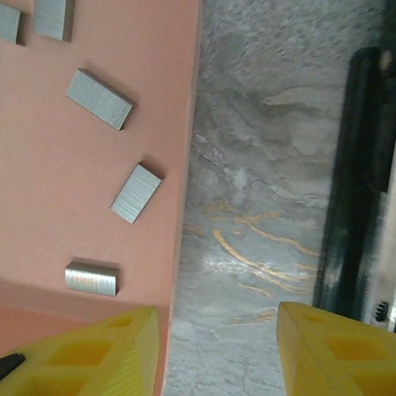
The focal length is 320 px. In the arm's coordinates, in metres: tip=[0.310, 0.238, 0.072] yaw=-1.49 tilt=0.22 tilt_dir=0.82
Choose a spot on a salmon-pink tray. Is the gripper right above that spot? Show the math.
Salmon-pink tray: at (33, 223)
Where the gripper would land: (235, 241)
Error right in the picture: about -0.099 m
Error up in the picture: about 0.007 m
Picture right, in the arm's axes = (cos(yaw), sin(yaw)) = (cos(-1.49), sin(-1.49)) = (0.081, -0.997)
Picture up, in the arm's axes = (-sin(yaw), cos(yaw)) = (0.997, 0.081)
Move = error right * picture right + error up * picture up = -0.099 * (0.081, -0.997) + 0.007 * (0.997, 0.081) = (-0.001, 0.099) m
New position = tip + move = (0.310, 0.238) + (-0.001, 0.099) = (0.309, 0.337) m
Length of the move = sqrt((-0.001)^2 + 0.099^2) = 0.099 m
Lined up (within 0.02 m)? 0.099 >= 0.02, so no
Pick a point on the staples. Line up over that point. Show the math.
Staples: at (137, 192)
Where the gripper would land: (235, 241)
Error right in the picture: about -0.042 m
Error up in the picture: about 0.025 m
Picture right, in the arm's axes = (cos(yaw), sin(yaw)) = (cos(-1.49), sin(-1.49)) = (0.081, -0.997)
Picture up, in the arm's axes = (-sin(yaw), cos(yaw)) = (0.997, 0.081)
Move = error right * picture right + error up * picture up = -0.042 * (0.081, -0.997) + 0.025 * (0.997, 0.081) = (0.022, 0.044) m
New position = tip + move = (0.310, 0.238) + (0.022, 0.044) = (0.332, 0.282) m
Length of the move = sqrt(0.022^2 + 0.044^2) = 0.049 m
Lined up already (within 0.02 m)? 0.049 >= 0.02, so no
